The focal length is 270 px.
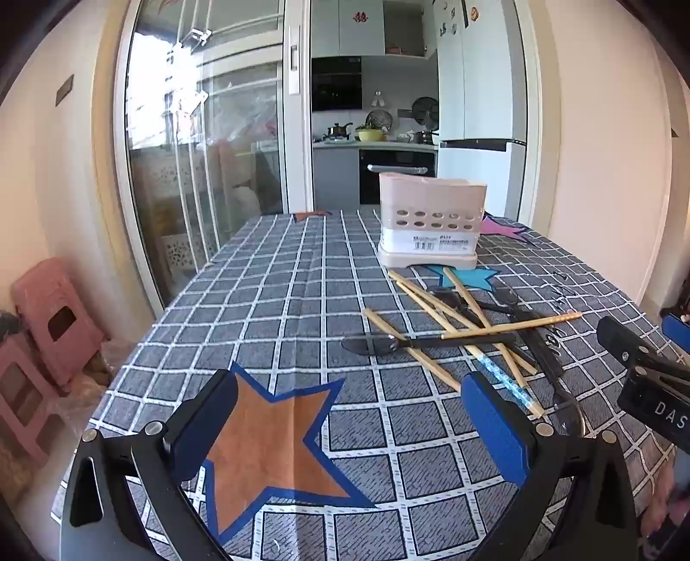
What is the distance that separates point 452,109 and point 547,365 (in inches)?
52.97

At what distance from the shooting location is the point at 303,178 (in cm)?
63.2

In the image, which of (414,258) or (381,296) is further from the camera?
(414,258)

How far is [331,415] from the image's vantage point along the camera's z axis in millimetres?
176

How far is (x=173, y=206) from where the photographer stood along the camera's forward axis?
70.9cm

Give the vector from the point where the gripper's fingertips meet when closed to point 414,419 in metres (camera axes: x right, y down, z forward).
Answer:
(0.047, 0.053, 0.039)

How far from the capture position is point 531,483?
43mm

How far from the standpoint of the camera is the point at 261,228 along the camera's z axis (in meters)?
0.59

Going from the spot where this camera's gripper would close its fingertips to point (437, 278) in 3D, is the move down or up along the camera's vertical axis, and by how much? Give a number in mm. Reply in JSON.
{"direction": "up", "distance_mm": 58}

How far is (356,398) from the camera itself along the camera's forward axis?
0.619 feet

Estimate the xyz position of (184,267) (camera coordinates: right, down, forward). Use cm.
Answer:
(-59.3, -10.2, 83.6)

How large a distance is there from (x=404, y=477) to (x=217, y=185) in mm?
808

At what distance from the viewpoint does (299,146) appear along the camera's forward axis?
0.59 meters

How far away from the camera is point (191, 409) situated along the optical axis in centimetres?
7.1

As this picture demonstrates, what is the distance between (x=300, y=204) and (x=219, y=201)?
0.27 meters

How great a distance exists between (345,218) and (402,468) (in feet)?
1.83

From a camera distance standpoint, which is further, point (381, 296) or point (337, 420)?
point (381, 296)

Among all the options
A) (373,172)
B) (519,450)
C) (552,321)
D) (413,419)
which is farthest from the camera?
(373,172)

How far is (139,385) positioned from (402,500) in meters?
0.24

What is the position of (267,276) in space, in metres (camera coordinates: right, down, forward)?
(-0.115, -0.027, 0.369)

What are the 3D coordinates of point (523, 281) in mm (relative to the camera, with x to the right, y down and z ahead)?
(266, -21, 338)

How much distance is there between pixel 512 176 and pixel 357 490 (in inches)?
34.38

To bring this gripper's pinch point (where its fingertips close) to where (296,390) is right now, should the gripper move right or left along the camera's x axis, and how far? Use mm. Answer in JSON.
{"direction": "left", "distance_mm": 39}

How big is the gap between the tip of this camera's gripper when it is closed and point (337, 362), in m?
0.09

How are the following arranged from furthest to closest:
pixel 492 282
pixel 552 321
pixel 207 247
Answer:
pixel 207 247 > pixel 492 282 > pixel 552 321

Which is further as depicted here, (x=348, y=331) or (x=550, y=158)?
(x=550, y=158)

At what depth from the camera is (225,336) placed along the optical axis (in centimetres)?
25.3
